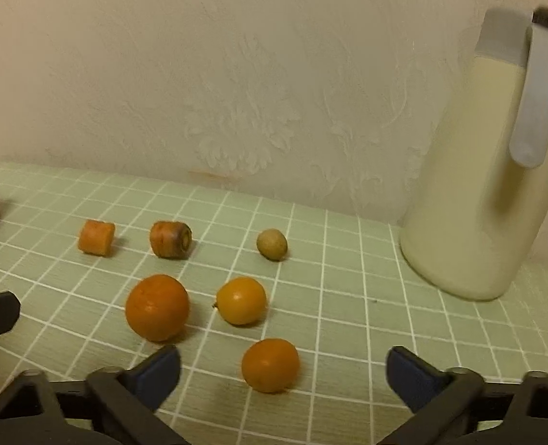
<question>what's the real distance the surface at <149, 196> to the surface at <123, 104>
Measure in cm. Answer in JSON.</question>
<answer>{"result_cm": 13.7}</answer>
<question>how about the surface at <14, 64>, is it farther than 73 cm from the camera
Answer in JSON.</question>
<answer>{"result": false}</answer>
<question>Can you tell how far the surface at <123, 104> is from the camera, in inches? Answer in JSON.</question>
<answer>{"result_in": 16.4}</answer>
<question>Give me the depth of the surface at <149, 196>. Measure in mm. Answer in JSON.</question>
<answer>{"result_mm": 389}</answer>
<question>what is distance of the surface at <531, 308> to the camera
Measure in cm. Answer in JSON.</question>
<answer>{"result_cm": 30.9}</answer>
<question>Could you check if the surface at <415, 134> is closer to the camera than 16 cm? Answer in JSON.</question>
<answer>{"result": false}</answer>
